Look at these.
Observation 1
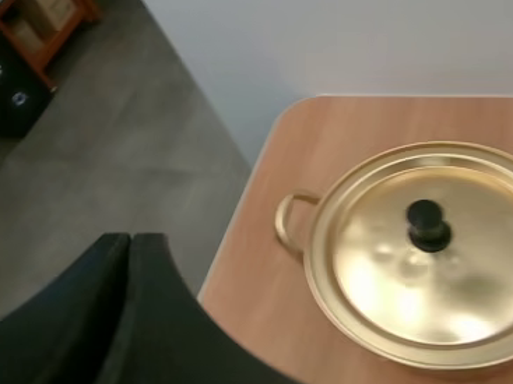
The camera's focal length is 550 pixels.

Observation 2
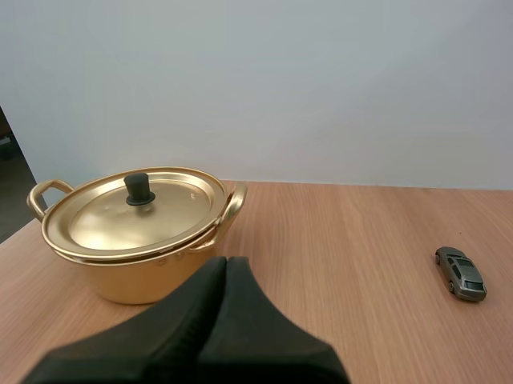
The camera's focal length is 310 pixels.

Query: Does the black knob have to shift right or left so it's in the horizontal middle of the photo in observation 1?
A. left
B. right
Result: A. left
